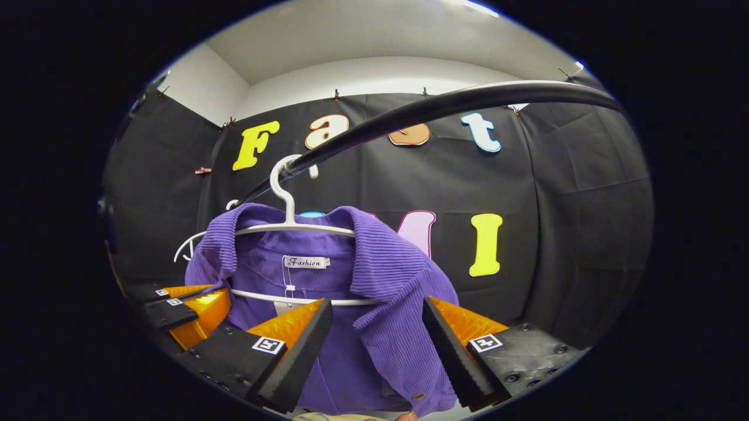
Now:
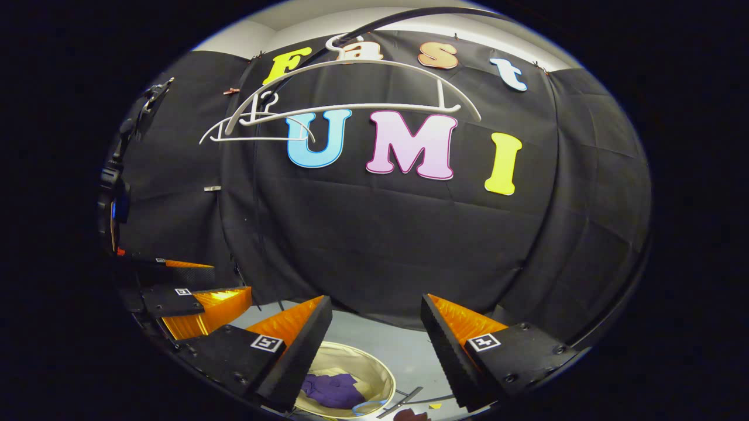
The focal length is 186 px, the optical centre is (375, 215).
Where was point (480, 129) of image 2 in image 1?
[459, 216]
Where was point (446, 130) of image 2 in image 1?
[424, 228]
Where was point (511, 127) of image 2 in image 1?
[489, 202]
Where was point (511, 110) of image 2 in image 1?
[487, 180]
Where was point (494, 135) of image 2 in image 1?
[473, 219]
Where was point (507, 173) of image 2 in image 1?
[490, 253]
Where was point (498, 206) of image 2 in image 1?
[485, 286]
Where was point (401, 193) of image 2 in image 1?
hidden
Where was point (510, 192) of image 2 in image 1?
[496, 270]
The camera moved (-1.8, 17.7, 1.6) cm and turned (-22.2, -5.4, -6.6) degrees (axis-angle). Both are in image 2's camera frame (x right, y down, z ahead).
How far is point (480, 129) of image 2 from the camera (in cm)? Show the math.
In image 1: (459, 216)
Lens distortion: too large to triangulate
Depth by eye ≈ 56.7 cm
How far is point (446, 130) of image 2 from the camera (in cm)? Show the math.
In image 1: (424, 228)
Lens distortion: too large to triangulate
Depth by eye ≈ 57.3 cm
